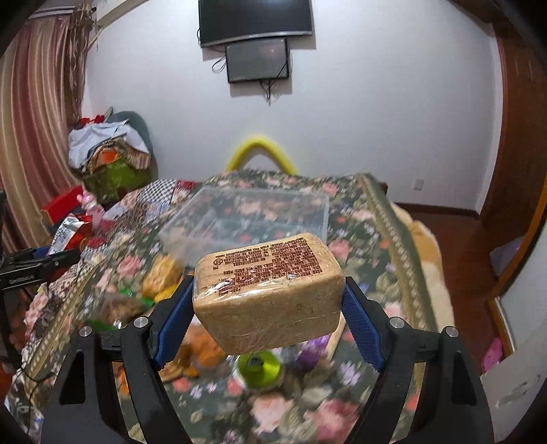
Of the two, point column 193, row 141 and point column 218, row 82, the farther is point column 193, row 141.
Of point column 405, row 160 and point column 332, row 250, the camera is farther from point column 405, row 160.
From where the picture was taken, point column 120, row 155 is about 1.23 m away.
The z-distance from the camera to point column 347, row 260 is 0.32 m.
